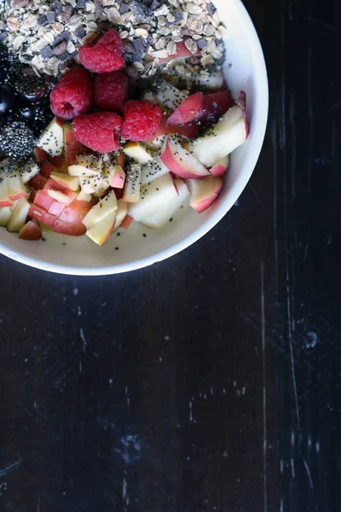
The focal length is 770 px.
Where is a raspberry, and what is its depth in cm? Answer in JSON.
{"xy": [72, 95], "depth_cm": 31.9}
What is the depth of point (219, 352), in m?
0.379
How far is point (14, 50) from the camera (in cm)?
33.2
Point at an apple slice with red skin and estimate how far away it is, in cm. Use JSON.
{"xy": [181, 160], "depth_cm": 32.8}
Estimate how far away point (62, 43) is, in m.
0.328
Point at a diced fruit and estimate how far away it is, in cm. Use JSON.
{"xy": [222, 137], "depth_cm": 32.8}
